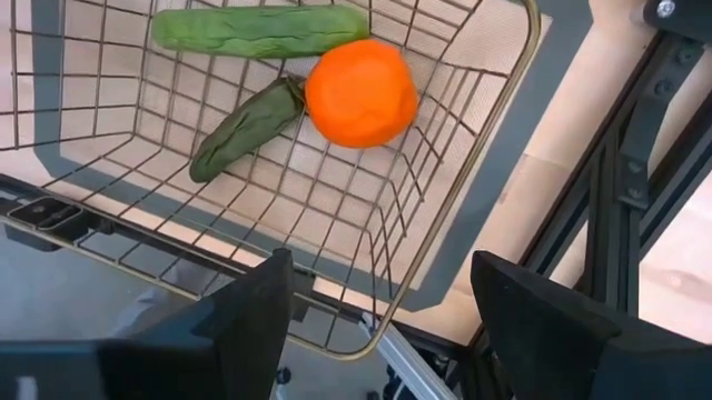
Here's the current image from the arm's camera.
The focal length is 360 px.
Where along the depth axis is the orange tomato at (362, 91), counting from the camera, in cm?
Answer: 22
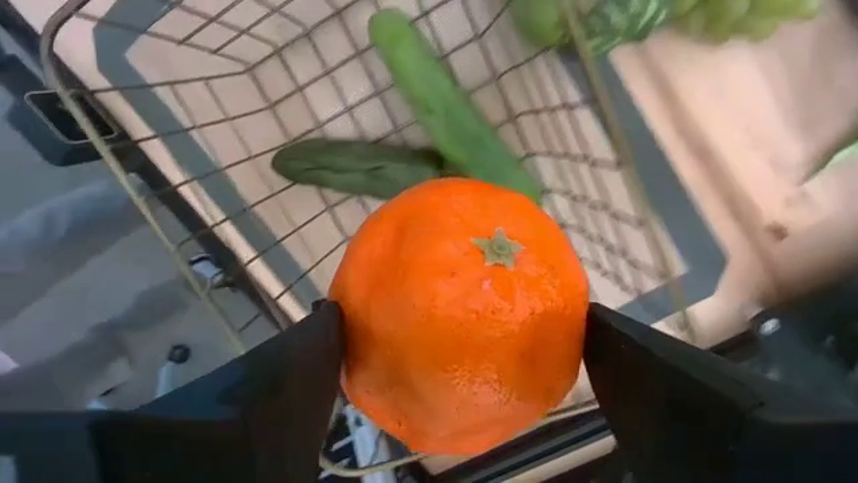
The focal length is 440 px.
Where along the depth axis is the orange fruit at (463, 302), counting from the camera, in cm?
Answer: 9
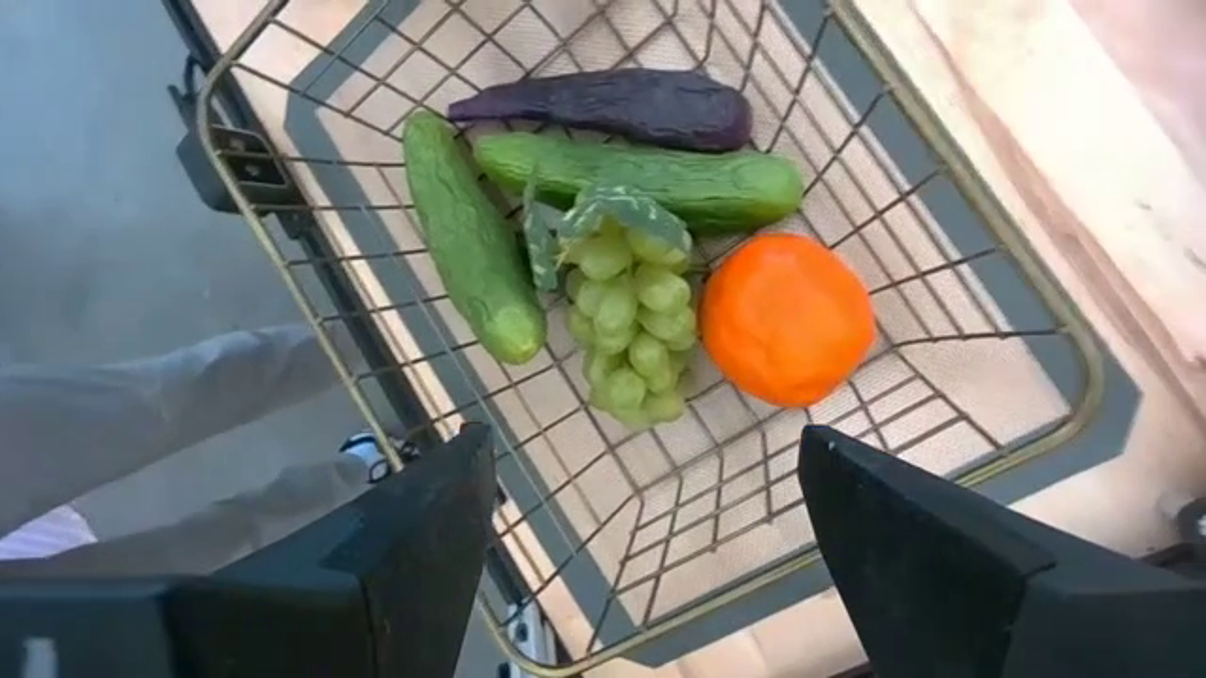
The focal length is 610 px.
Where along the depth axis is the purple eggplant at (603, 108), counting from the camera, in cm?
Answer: 29
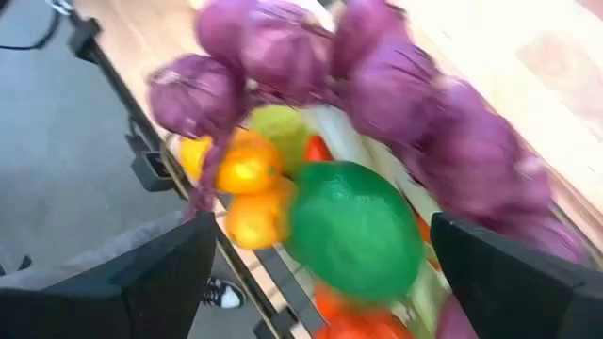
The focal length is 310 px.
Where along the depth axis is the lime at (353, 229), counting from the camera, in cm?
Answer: 16
